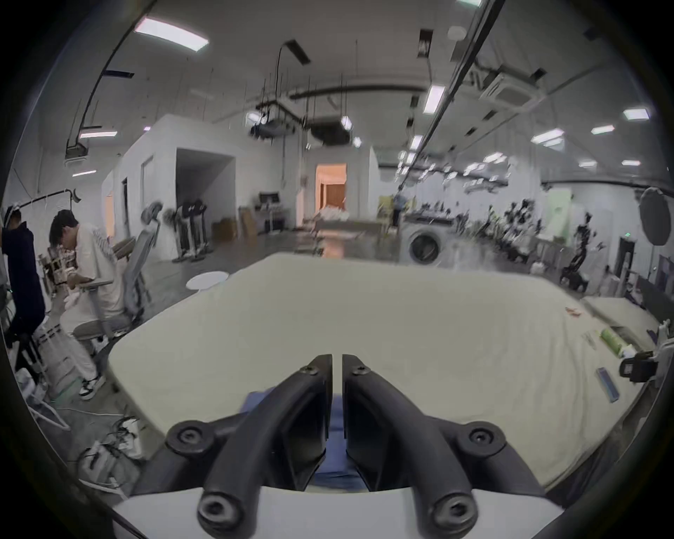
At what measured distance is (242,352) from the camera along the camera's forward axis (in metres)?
0.434

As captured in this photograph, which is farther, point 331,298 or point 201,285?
point 201,285

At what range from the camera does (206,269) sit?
9.150ft

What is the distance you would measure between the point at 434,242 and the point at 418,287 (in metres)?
1.525

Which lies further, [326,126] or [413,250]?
[326,126]

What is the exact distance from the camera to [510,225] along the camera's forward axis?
13.876ft

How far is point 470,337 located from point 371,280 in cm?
50.7

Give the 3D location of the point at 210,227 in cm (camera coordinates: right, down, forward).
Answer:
(-400.3, -133.7, 537.8)

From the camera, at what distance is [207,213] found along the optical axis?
5.271 m

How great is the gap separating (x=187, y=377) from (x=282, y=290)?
50.1cm

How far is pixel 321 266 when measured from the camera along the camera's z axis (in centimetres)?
109.8

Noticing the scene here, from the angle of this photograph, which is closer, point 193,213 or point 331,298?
point 331,298

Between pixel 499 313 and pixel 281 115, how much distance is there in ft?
24.274

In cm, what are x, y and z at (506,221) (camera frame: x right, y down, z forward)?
(522.6, -151.1, 460.6)

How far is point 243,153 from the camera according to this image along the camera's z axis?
4.714 m

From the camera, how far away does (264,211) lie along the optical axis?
583.0cm

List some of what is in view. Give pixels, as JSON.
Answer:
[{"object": "seated person", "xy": [92, 270]}]

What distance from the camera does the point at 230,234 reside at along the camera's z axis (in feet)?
16.326
